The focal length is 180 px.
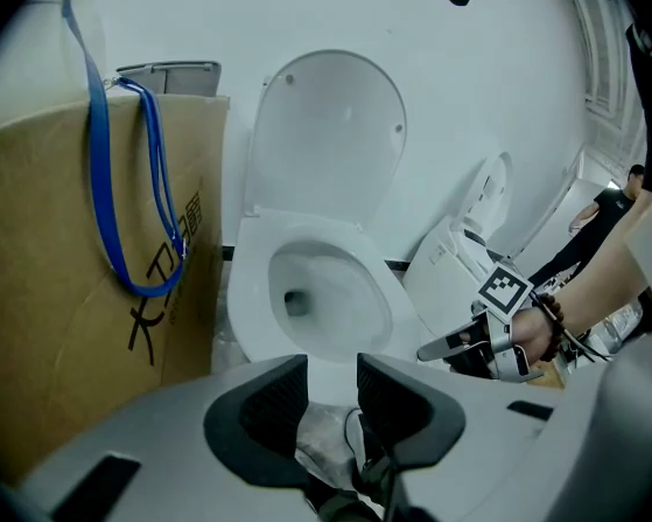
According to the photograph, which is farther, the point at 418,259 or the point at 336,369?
the point at 418,259

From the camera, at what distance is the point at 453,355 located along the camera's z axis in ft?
0.676

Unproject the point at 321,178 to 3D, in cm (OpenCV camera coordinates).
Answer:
(-1.2, -20.3, 41.2)

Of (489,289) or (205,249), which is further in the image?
(205,249)

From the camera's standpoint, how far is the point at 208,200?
1.408 feet

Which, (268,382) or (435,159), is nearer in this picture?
(268,382)

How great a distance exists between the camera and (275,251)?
0.356 metres

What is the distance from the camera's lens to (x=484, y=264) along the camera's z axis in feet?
2.573

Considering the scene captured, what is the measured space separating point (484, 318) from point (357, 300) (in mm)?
295

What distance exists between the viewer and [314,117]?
32.1 cm

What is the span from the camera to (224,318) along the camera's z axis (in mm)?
590

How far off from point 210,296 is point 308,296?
0.329 meters

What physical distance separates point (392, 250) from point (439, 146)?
0.621 metres

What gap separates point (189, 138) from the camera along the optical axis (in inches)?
9.18

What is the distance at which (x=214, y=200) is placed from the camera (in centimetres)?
48.7

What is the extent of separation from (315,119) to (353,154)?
0.122 meters

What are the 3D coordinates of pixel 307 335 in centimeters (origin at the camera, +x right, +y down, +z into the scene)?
(-5.3, 20.9, 46.7)

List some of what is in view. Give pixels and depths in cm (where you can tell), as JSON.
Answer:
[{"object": "cardboard box", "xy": [54, 289]}, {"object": "seat", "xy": [250, 293], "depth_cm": 26.4}]
